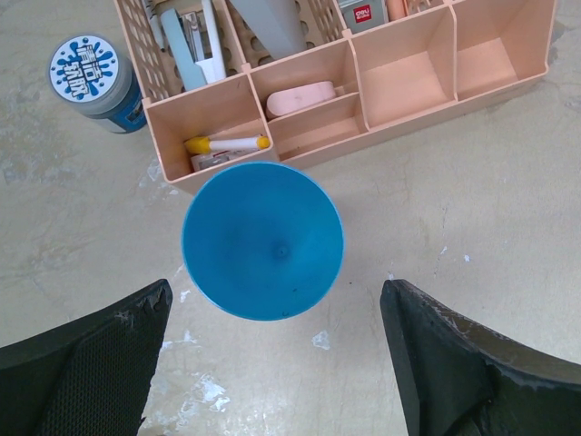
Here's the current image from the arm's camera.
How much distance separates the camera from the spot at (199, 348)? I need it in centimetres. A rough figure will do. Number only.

36

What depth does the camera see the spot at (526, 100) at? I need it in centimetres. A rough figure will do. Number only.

36

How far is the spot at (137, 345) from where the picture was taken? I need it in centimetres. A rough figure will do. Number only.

12

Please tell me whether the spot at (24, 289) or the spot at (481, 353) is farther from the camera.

spot at (24, 289)

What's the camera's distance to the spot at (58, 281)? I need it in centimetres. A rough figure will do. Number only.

38

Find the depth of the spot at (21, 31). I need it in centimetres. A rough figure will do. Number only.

42

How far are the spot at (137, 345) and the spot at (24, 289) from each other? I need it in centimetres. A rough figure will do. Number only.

34

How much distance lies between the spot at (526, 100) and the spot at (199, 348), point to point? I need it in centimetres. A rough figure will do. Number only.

39

